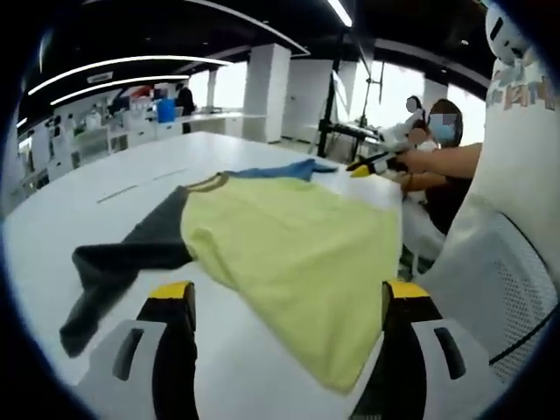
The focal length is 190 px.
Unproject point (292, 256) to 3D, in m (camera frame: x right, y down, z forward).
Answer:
(0.006, 0.066, 0.236)

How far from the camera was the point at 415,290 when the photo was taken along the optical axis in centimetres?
8.7

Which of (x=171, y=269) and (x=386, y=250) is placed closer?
(x=171, y=269)

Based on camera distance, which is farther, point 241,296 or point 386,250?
point 386,250

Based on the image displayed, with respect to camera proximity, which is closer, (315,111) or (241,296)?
(241,296)

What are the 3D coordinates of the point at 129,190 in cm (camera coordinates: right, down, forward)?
(-38.7, -3.9, 33.0)

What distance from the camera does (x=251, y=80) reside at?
12.120 ft

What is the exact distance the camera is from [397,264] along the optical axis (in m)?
0.243

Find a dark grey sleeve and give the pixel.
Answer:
[114, 267]

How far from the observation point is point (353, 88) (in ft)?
12.123

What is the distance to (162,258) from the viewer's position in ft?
0.619

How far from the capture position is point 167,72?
13.978 ft

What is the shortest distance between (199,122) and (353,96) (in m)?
3.542

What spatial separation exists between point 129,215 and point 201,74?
23.069 ft

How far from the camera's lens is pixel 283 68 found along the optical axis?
11.942ft

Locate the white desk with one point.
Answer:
[78,201]

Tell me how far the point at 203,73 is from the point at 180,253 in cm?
710.5

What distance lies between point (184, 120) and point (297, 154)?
2.329 m

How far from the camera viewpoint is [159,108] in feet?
6.077

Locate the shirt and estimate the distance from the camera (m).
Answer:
(290,246), 0.253 m
